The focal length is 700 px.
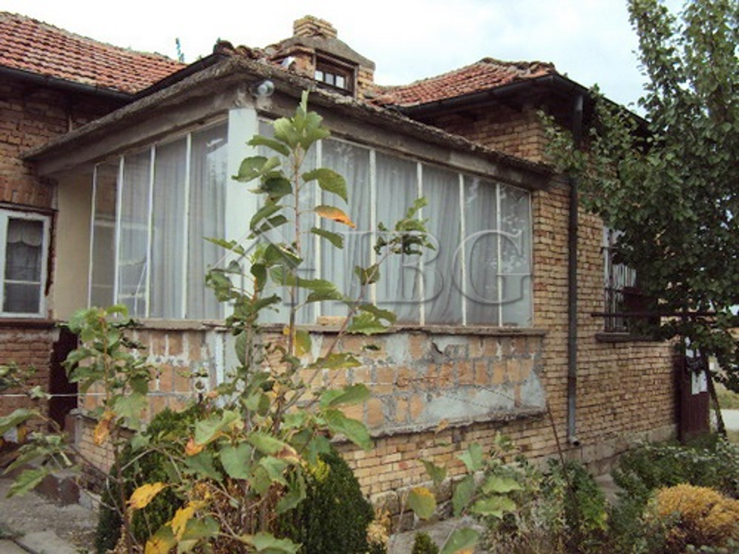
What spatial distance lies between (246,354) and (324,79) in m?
8.05

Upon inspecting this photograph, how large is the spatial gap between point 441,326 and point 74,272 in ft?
14.5

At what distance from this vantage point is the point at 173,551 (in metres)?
3.43

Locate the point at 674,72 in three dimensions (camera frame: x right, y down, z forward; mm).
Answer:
(2988, -2002, 6836)

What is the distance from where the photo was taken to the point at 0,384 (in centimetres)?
263

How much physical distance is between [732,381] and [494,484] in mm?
5505

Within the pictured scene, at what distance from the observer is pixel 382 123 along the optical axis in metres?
6.03

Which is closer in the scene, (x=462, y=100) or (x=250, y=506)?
(x=250, y=506)

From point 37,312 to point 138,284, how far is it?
2.29 metres

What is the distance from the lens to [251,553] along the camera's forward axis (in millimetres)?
2111

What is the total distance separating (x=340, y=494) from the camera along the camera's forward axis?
4219 millimetres

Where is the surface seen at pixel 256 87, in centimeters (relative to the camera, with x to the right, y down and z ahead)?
(-82, -138, 507)

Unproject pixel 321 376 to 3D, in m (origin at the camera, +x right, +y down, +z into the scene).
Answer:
(-0.38, 0.78, 5.50)

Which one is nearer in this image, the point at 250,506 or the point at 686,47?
the point at 250,506

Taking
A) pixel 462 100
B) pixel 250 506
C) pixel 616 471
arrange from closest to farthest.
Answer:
pixel 250 506 → pixel 616 471 → pixel 462 100

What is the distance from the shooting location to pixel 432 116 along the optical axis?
8922mm

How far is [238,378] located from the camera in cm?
250

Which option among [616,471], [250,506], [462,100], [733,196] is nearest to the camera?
[250,506]

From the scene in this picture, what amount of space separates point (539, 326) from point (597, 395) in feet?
4.92

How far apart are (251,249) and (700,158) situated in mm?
4600

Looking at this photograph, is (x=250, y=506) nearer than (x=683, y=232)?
Yes

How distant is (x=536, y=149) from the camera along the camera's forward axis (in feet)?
26.1

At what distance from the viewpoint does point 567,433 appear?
7.96 meters
